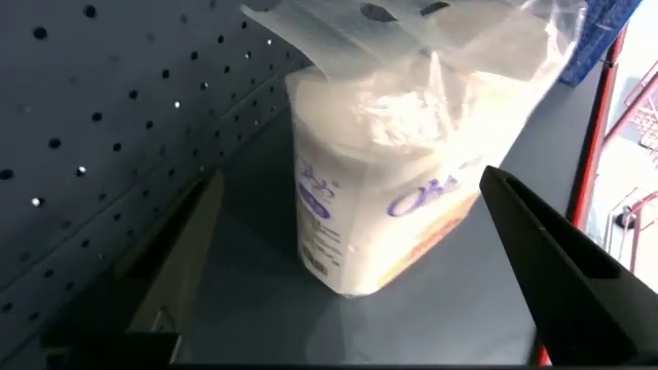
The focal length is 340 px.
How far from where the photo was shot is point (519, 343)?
245mm

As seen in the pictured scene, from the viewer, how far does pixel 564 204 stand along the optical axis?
1.080 feet

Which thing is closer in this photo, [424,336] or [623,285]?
[623,285]

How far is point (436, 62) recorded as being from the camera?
14.3 cm

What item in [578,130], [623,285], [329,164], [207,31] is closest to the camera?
[623,285]

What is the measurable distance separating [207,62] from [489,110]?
192 mm

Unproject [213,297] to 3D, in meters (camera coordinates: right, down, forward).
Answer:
(-0.085, 0.079, 0.251)

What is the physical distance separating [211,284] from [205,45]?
173 mm

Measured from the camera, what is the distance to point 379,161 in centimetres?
13.2

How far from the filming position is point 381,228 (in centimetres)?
17.0

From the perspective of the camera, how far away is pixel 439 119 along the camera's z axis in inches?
5.47

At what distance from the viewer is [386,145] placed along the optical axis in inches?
5.12

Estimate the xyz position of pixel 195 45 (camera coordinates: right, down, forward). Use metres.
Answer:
(-0.090, -0.099, 0.229)

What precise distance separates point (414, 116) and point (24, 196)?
21.3 cm

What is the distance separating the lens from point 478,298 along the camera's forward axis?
0.843 ft

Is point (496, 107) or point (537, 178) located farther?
point (537, 178)

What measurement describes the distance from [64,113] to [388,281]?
23.1cm

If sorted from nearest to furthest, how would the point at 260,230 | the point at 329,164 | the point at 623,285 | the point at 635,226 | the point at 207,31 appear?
the point at 623,285
the point at 329,164
the point at 207,31
the point at 260,230
the point at 635,226

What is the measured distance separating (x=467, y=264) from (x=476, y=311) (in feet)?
0.12

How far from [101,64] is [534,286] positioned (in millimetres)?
229

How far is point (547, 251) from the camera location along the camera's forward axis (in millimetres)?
92

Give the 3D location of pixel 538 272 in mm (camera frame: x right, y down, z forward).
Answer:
(59, 23, 96)

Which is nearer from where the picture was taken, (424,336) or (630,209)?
(424,336)
